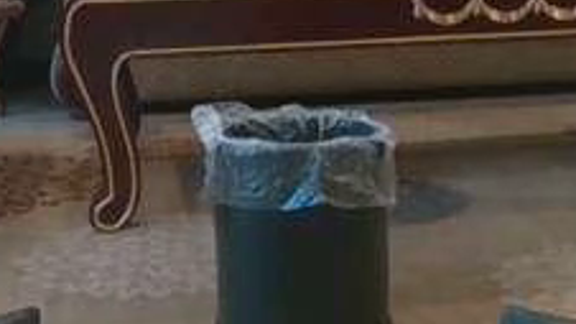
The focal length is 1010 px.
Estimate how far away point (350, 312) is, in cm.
119.1
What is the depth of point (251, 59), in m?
2.979
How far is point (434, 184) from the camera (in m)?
2.029
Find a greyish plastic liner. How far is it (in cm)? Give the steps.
Location: (289, 159)
Endpoints: (205, 156), (393, 156)
Size in the image = 393 − 205 = 188 px
Real size ≈ 22.3 cm
Depth = focal length × real size / size in the image = 1010 × 22.3 / 188 = 119.8 cm
